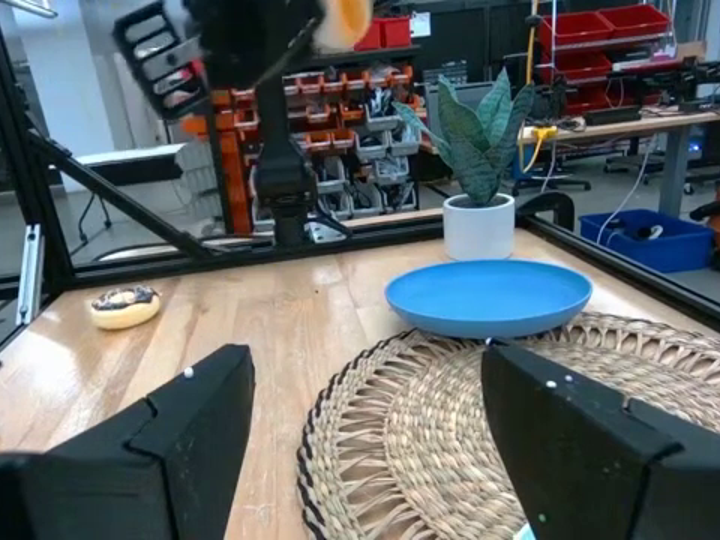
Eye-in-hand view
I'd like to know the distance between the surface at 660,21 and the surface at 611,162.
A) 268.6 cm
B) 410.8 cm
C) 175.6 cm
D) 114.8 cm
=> D
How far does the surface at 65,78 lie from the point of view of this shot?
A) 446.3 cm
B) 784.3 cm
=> A
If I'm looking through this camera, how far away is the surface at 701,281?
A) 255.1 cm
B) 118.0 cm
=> A
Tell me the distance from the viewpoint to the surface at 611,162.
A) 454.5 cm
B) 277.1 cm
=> A
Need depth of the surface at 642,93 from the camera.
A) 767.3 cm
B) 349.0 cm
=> B
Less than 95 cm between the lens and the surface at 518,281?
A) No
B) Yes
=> B
